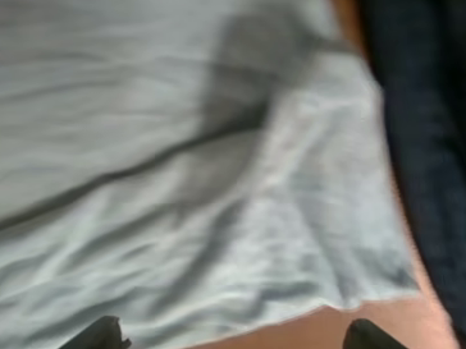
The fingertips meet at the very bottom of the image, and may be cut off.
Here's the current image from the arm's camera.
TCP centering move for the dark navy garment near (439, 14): Right 8 cm; up 7 cm
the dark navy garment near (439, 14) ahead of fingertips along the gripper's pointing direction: 11 cm
